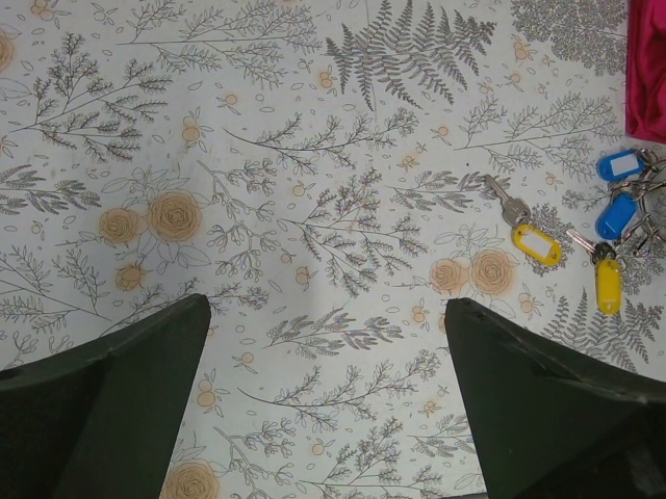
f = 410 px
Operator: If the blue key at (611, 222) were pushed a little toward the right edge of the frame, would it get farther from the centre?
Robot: yes
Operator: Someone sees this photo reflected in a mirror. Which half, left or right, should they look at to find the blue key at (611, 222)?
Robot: left
